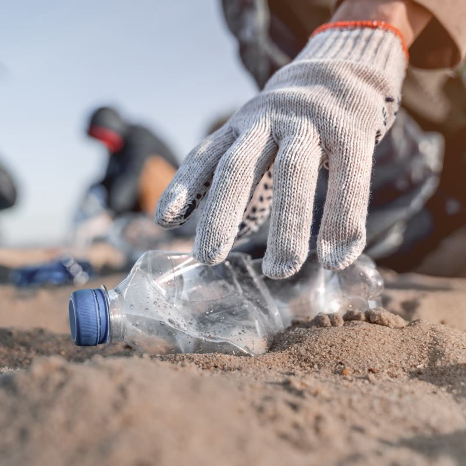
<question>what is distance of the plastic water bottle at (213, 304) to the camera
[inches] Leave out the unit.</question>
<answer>18.9</answer>
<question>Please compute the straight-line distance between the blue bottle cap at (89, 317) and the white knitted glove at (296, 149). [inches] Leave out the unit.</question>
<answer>5.6</answer>
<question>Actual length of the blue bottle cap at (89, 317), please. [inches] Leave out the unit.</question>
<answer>1.2</answer>
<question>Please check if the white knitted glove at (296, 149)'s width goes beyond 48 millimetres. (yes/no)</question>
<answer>Yes.</answer>
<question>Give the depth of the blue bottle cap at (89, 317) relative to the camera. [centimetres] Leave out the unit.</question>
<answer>41.0</answer>
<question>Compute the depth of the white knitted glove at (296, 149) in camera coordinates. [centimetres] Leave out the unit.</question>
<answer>41.8</answer>
